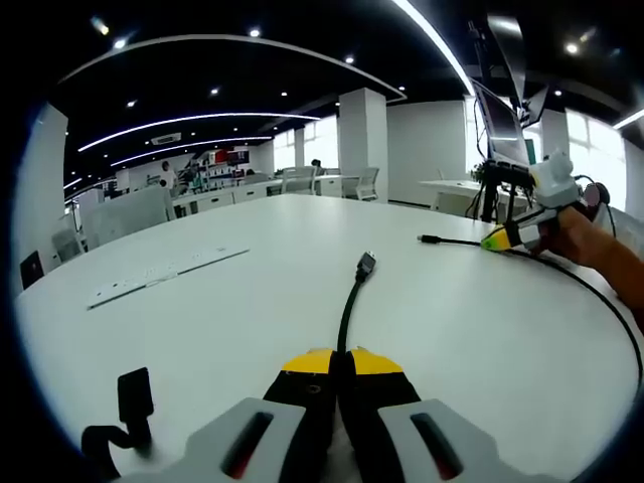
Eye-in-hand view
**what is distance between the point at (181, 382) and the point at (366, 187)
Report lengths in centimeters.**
Approximately 355.0 centimeters.

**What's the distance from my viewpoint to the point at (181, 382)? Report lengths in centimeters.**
Roughly 9.1 centimeters.

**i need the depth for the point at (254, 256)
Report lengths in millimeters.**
293 millimeters from the camera.

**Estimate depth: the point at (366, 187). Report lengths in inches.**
That's 134.4 inches.

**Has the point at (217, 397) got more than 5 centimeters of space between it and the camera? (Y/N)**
Y.

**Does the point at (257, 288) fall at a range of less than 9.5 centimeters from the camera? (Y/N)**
N.

